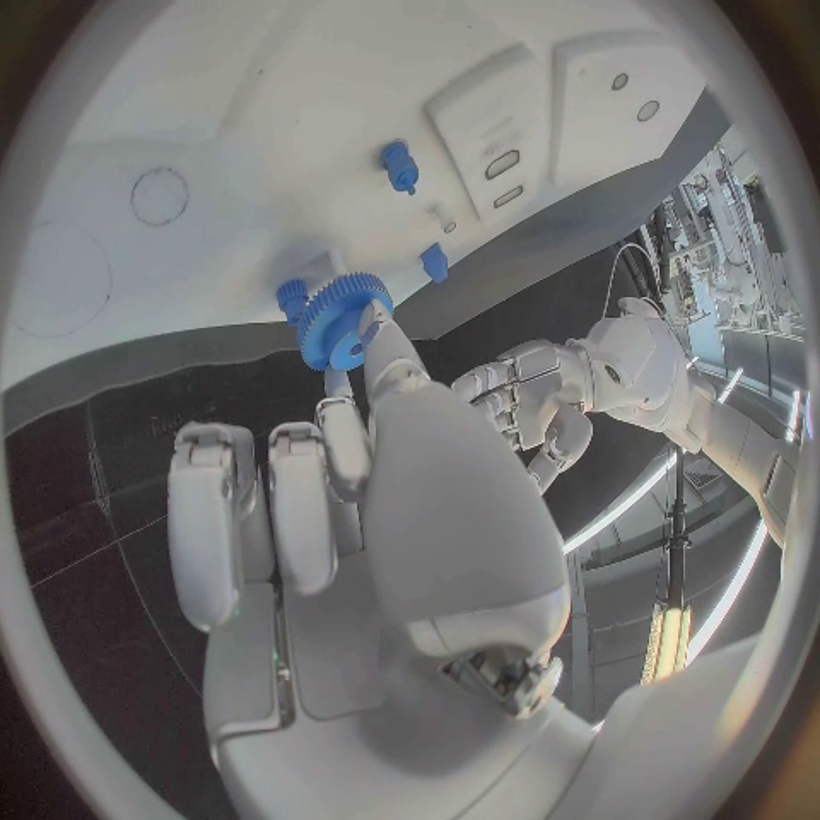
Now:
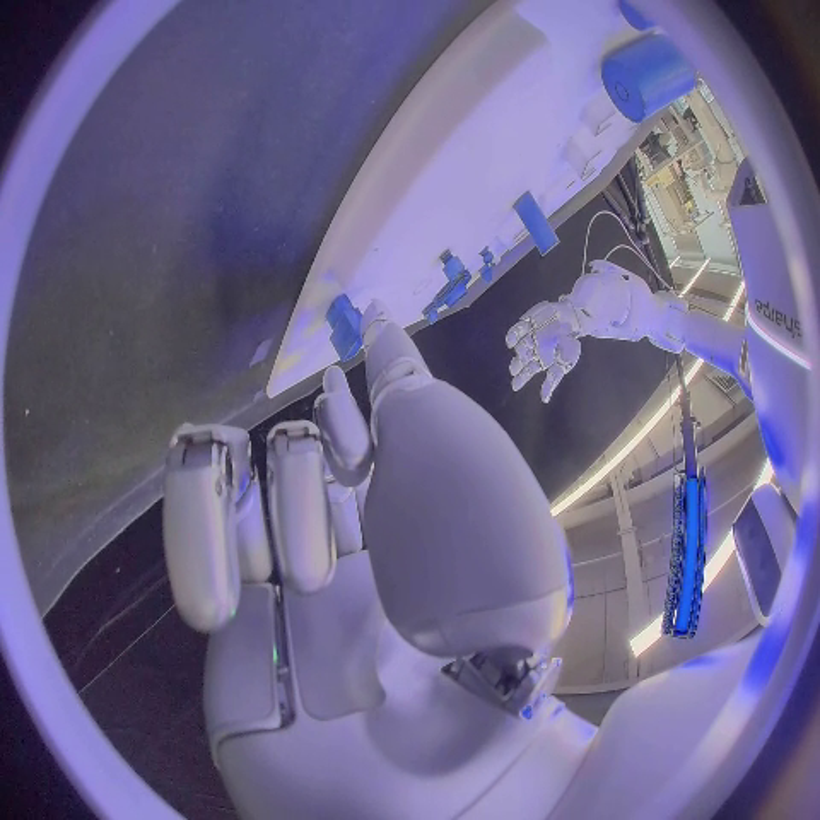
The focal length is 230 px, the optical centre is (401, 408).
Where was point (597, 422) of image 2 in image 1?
[566, 506]
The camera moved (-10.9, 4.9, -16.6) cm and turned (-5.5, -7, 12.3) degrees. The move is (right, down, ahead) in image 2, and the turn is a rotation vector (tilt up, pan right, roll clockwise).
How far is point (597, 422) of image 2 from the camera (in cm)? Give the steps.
Match in image 1: (566, 506)
Lens distortion: too large to triangulate
Depth ≈ 106.8 cm
